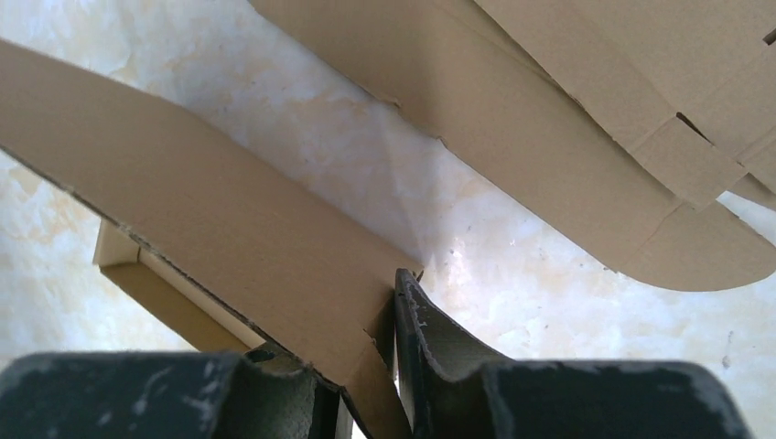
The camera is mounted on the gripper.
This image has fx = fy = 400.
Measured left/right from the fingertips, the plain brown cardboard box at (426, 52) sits 26 mm right.
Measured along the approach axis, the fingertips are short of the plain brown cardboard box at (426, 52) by 131 mm.
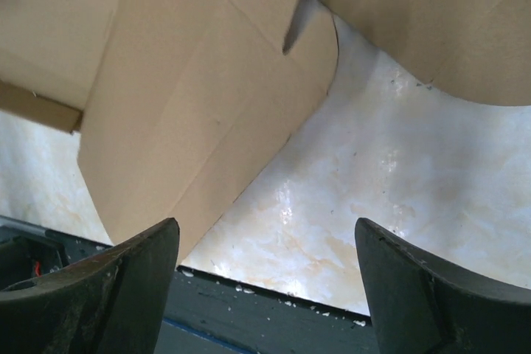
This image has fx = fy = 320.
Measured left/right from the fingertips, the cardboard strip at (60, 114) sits 188 mm left.
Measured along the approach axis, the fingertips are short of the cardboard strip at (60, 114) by 147 mm.
